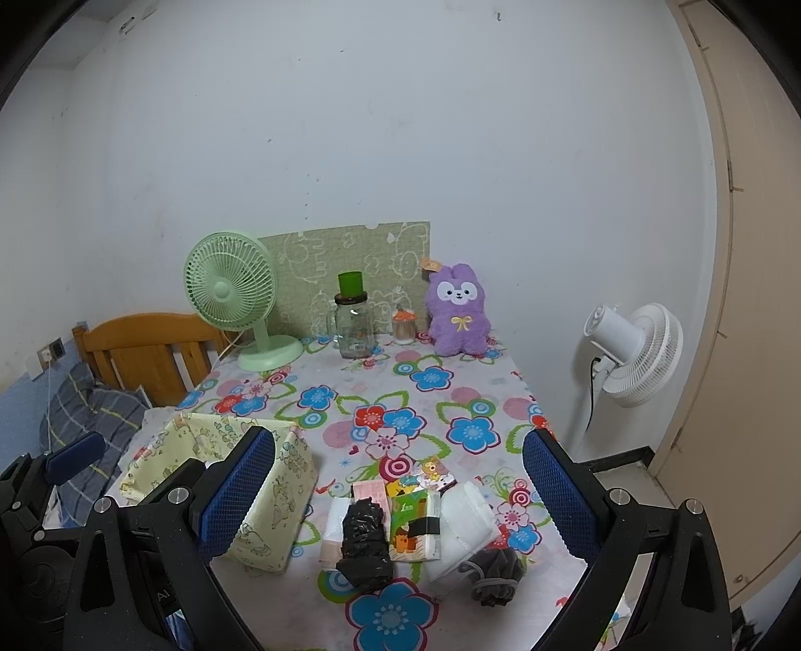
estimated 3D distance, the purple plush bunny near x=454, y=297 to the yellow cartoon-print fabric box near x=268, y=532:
0.58 m
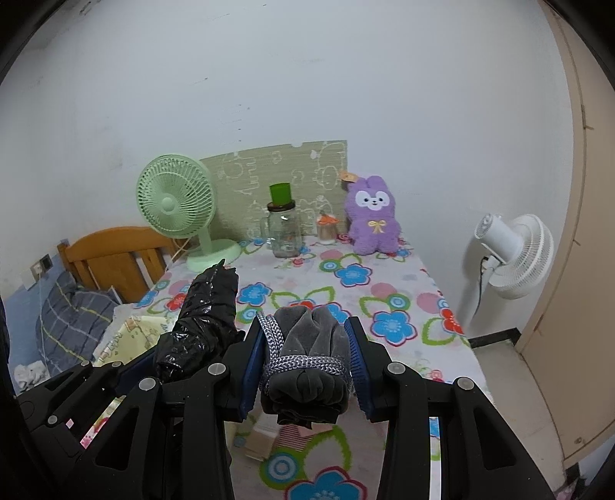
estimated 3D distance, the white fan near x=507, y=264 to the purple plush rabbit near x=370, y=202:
0.49 m
